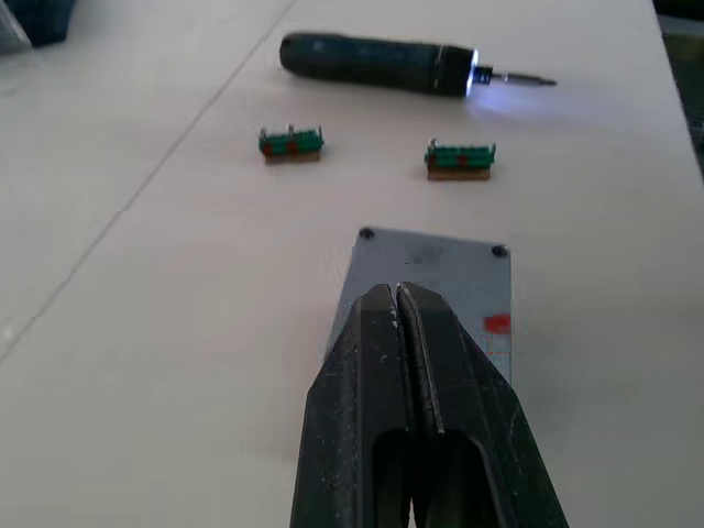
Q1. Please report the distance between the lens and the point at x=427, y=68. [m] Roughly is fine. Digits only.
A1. 0.35

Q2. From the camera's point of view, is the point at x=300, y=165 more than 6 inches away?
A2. yes

